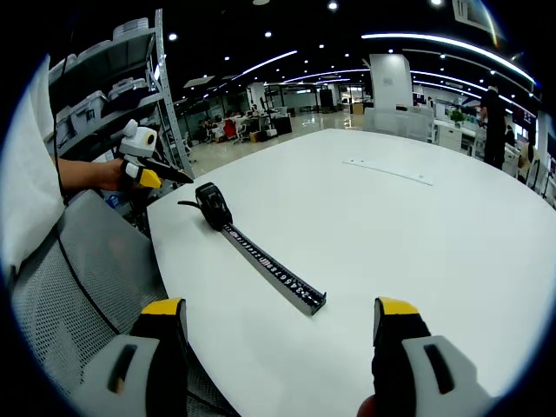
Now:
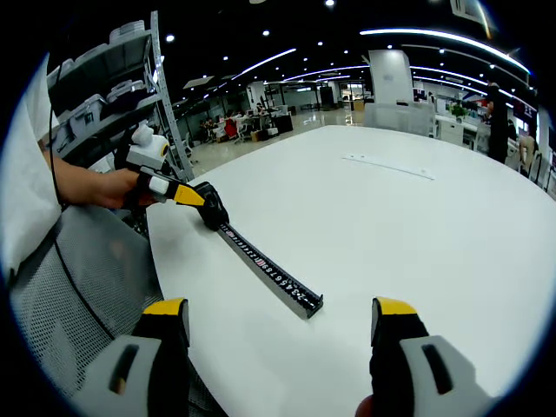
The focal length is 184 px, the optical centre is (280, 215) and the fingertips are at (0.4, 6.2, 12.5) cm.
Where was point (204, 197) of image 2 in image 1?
[208, 198]
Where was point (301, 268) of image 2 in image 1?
[304, 267]
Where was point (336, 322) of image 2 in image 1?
[340, 320]
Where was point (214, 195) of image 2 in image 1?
[218, 196]
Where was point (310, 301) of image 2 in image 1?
[314, 299]
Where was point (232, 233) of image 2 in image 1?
[236, 233]
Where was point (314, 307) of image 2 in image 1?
[317, 305]
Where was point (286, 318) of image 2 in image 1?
[289, 315]
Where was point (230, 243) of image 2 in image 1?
[234, 243]
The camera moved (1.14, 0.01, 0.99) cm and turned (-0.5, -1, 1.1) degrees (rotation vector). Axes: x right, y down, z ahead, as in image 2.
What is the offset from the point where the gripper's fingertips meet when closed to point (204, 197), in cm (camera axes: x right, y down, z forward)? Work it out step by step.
Match in image 1: (208, 198)
Lens distortion: small
With the camera's turn undone = (208, 198) rotated by (0.5, 1, -1.1) degrees = (211, 198)
Disparity in x = 211 − 204 = 7 px, too small to triangulate
Depth by eye ≈ 32.5 cm
Right of the camera ≈ -14.4 cm
Down from the camera ≈ -3.3 cm
From the fingertips = (right, down, depth) − fingertips = (-14.4, -3.3, 32.5) − (0.4, 6.2, 12.5) = (-14.8, -9.5, 20.0) cm
Between the fingers? no
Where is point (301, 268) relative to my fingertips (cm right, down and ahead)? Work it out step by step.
Match in image 1: (304, 267)
Lens distortion: small
With the camera's turn undone = (304, 267) rotated by (0.5, 1, -1.1) degrees = (308, 265)
Disparity in x = 308 − 301 = 7 px, too small to triangulate
Depth by eye ≈ 23.8 cm
Right of the camera ≈ 2.8 cm
Down from the camera ≈ 7.1 cm
From the fingertips = (right, down, depth) − fingertips = (2.8, 7.1, 23.8) − (0.4, 6.2, 12.5) = (2.4, 0.9, 11.3) cm
Between the fingers? no
